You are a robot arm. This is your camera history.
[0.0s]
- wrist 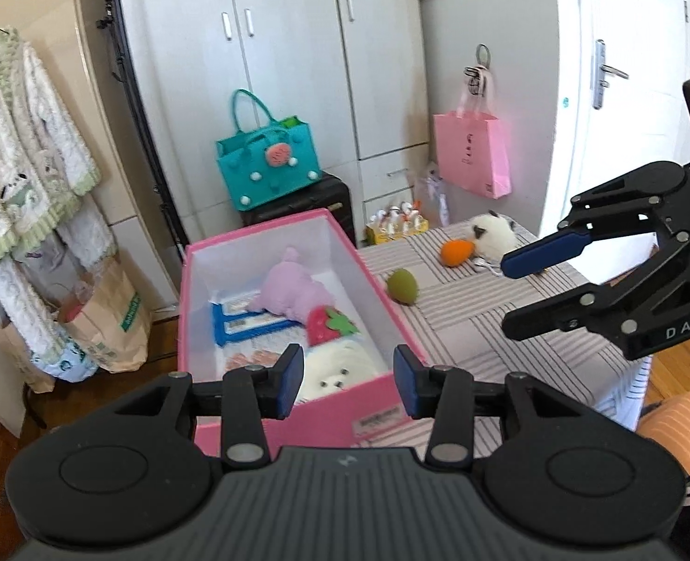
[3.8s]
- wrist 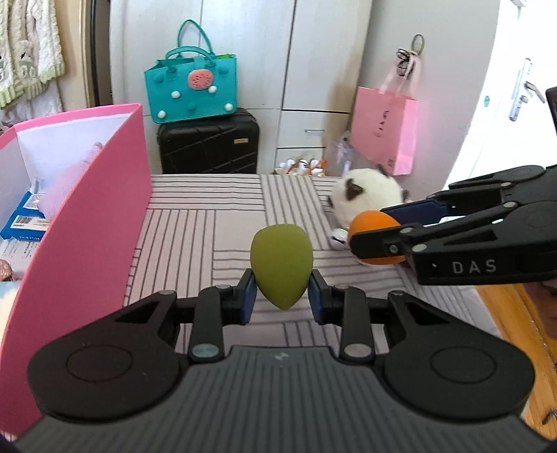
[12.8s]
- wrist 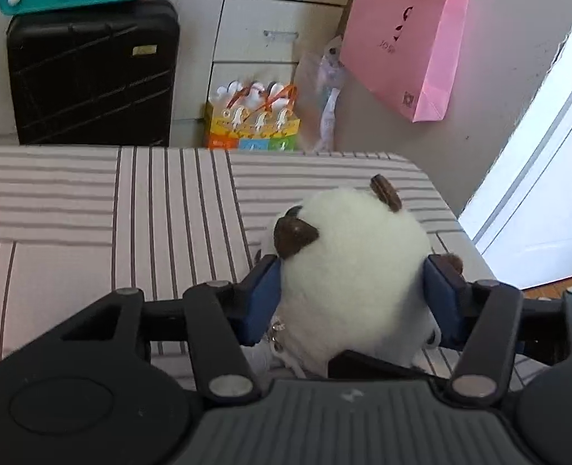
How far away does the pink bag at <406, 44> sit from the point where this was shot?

0.675m

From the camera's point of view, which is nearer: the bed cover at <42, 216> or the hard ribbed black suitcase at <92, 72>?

the bed cover

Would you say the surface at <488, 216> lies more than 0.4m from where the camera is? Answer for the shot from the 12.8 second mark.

yep

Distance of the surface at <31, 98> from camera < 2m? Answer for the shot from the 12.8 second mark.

yep

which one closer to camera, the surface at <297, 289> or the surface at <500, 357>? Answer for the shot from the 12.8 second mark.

the surface at <500, 357>

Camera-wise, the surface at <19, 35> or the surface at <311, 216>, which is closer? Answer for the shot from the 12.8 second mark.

the surface at <311, 216>

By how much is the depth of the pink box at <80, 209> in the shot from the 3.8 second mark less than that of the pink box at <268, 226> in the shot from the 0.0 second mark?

0.337m

